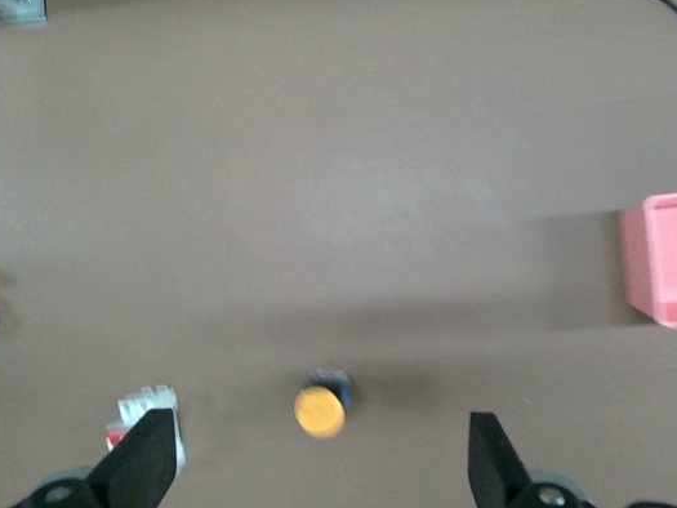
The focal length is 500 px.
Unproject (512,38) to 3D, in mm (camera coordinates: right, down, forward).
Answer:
(170, -211, 474)

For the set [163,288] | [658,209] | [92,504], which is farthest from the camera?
[163,288]

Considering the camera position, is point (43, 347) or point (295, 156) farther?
point (43, 347)

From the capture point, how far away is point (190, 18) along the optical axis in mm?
517

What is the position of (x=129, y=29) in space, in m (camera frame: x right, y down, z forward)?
(-0.219, -0.237, 0.526)

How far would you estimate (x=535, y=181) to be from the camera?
0.473m

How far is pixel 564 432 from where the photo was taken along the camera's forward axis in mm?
472

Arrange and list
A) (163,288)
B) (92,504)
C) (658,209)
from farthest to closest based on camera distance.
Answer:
(163,288)
(658,209)
(92,504)

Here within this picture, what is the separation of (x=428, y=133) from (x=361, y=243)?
0.127 metres

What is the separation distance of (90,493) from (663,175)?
1.697ft

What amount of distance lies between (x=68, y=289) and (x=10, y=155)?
15.8cm

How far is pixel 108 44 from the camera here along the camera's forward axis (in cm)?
52.9

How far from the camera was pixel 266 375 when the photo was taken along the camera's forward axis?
0.510 m

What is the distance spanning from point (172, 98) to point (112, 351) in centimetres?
27.1

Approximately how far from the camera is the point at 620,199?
0.463 meters

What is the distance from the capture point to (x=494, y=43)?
0.476 metres

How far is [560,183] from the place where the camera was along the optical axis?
470 millimetres

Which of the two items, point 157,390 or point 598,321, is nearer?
point 598,321

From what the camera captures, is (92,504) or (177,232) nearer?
(92,504)

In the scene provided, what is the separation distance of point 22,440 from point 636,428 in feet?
2.055

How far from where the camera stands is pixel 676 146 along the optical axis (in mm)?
455

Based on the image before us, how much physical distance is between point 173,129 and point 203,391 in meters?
0.272

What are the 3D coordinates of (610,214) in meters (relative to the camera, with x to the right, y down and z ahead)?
(0.261, -0.038, 0.464)
